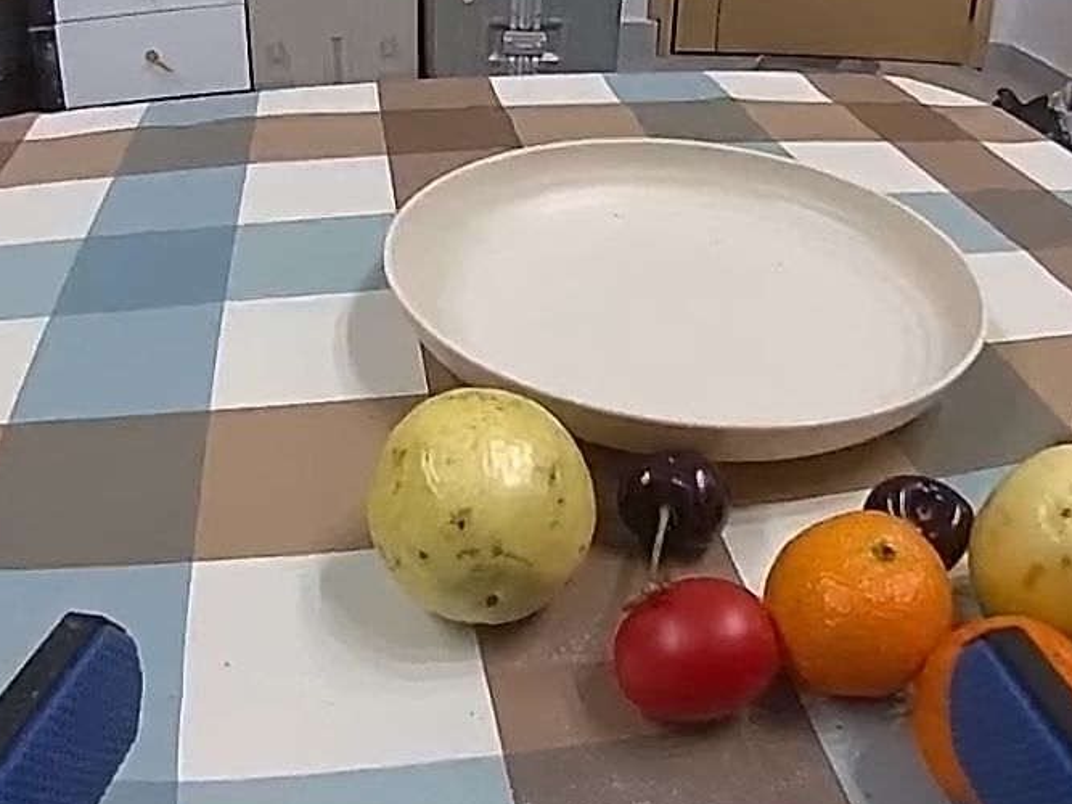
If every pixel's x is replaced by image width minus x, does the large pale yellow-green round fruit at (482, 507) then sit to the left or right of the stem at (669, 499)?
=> right
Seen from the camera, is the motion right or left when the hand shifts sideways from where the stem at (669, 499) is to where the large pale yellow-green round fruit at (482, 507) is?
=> left
